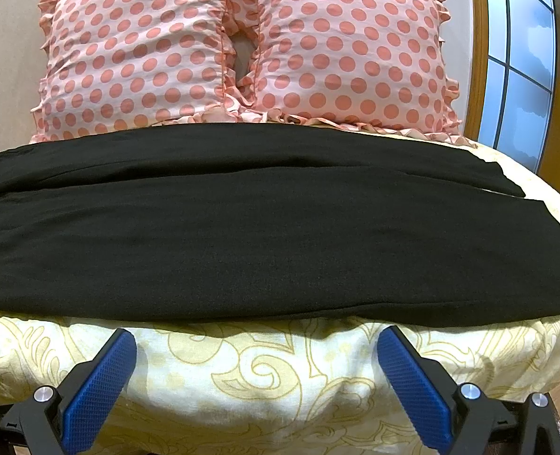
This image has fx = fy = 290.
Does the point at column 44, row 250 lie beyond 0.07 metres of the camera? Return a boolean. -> True
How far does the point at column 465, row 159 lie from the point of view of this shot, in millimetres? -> Approximately 352 millimetres.
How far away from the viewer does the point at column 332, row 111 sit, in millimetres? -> Approximately 474 millimetres.
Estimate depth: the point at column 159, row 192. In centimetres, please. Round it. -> Approximately 21 centimetres.
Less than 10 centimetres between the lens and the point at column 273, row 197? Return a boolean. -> False
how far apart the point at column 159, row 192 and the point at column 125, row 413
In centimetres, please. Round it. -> Approximately 17 centimetres.
